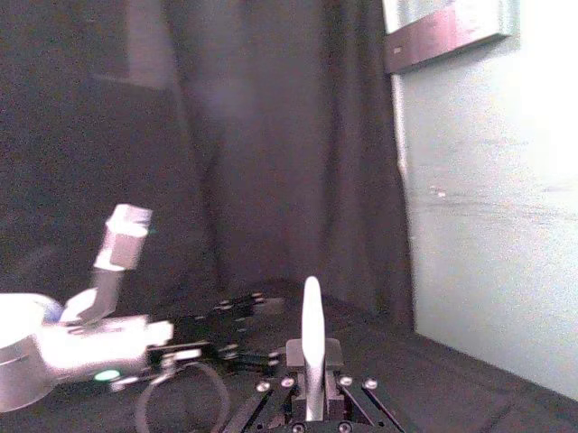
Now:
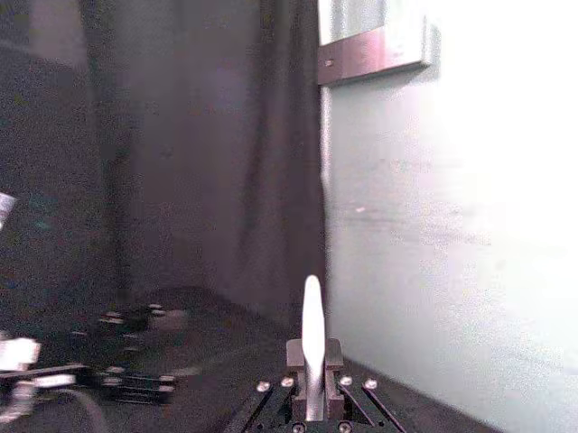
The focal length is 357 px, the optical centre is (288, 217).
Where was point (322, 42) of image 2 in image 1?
[390, 30]
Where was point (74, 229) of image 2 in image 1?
[178, 232]
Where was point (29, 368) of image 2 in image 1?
[168, 344]
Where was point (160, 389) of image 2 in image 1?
[268, 363]
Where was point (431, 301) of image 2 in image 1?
[526, 286]
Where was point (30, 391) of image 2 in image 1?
[172, 362]
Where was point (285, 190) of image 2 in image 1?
[362, 182]
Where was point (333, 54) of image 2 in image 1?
[402, 41]
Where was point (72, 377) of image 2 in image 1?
[200, 352]
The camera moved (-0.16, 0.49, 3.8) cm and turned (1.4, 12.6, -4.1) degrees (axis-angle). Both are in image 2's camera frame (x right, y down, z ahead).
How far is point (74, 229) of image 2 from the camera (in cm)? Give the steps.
Same point in image 1: (178, 232)
Lens distortion: small
Corrected for the turn = (178, 232) rotated by (-1.4, -12.6, 4.1) degrees = (83, 231)
Shift in x = 83 − 74 = 9 px, too small to triangulate
Depth ≈ 68.8 cm
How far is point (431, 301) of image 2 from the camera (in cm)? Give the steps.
Same point in image 1: (526, 286)
Lens distortion: small
Corrected for the turn = (526, 286) rotated by (-1.4, -12.6, 4.1) degrees = (422, 300)
Shift in x = 422 − 431 = -9 px, too small to triangulate
Depth ≈ 73.8 cm
